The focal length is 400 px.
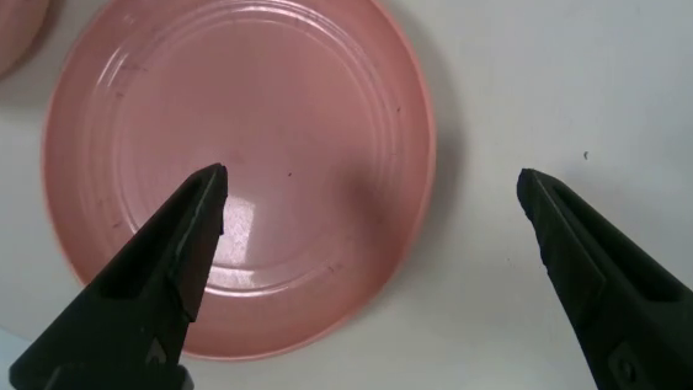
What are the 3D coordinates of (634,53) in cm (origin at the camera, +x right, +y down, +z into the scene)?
(14.1, -6.9, 19.4)

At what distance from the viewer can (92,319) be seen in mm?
70

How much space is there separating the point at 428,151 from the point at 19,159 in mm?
231

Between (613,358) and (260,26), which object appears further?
(260,26)

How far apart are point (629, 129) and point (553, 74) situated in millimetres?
44

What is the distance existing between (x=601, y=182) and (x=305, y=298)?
5.95 inches

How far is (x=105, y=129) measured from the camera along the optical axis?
20.6 centimetres

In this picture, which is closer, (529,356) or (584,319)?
(584,319)

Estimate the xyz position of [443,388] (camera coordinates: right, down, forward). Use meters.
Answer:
(0.046, 0.092, 0.191)

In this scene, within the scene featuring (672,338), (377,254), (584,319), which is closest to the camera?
(672,338)

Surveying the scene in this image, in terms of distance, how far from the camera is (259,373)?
0.202 meters

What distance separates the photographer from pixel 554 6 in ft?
0.658

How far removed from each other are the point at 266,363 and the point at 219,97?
139 mm

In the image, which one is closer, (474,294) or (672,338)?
(672,338)

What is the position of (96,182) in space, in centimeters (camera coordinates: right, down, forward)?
(-12.8, -0.6, 20.4)

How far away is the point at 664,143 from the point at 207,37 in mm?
229

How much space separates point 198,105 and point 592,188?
20.2 cm

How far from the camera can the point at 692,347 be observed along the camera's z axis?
0.218ft

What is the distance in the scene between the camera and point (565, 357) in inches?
7.33

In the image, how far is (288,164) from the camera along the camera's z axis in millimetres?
209

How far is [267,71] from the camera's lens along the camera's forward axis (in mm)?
209

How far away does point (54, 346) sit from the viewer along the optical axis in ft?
0.216

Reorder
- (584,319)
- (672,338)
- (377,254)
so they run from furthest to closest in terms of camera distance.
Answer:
(377,254) → (584,319) → (672,338)
